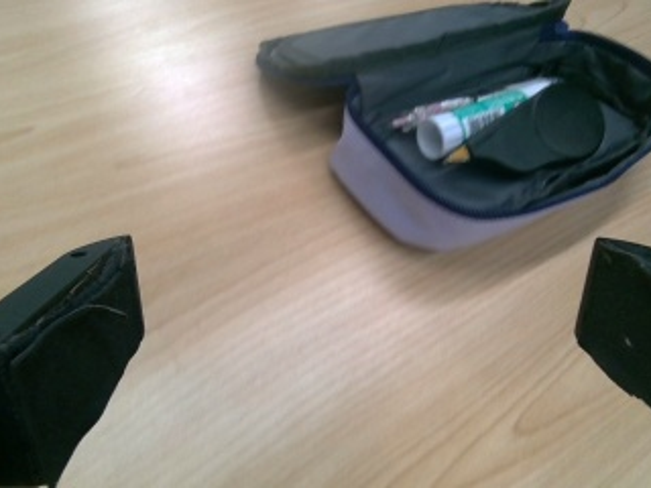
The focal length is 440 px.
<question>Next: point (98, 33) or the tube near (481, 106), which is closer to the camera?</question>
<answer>tube near (481, 106)</answer>
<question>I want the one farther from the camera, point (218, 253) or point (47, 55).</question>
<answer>point (47, 55)</answer>
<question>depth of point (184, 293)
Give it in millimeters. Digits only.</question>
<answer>210</answer>
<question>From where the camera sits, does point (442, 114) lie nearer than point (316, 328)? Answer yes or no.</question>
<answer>no</answer>
